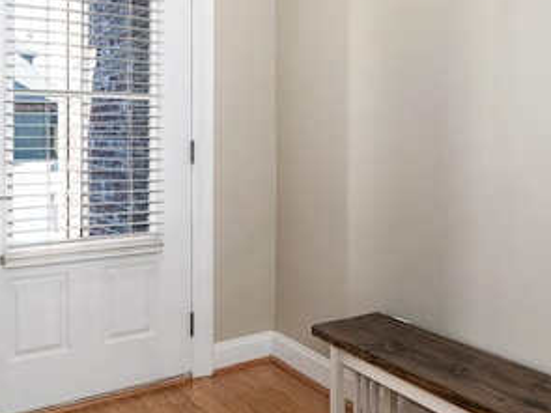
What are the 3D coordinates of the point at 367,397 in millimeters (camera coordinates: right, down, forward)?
(364, 734, 2423)

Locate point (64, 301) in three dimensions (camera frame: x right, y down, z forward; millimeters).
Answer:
(-928, 418, 2967)

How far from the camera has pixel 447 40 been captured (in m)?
2.15

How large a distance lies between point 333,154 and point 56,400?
165cm

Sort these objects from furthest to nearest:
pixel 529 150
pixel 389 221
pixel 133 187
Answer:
1. pixel 133 187
2. pixel 389 221
3. pixel 529 150

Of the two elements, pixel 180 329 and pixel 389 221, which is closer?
pixel 389 221

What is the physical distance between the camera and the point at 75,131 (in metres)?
2.90

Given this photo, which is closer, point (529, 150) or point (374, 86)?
point (529, 150)

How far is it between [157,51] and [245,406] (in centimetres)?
171

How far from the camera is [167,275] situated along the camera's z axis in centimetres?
317

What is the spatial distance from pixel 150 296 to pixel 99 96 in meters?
0.98

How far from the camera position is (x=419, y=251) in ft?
7.81

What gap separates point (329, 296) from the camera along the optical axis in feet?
9.79

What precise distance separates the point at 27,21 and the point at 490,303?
7.32ft

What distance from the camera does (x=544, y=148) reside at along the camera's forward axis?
1803mm

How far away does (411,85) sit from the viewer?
92.5 inches

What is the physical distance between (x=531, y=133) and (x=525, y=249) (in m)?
0.37

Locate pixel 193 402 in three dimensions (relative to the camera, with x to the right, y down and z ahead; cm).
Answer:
(-36, 89, 297)

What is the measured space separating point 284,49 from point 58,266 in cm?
152

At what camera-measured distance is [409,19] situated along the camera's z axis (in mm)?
2330

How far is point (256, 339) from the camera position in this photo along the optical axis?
3422 millimetres

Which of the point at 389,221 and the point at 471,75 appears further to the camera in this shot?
the point at 389,221

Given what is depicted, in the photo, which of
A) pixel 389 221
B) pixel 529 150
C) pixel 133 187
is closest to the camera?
pixel 529 150
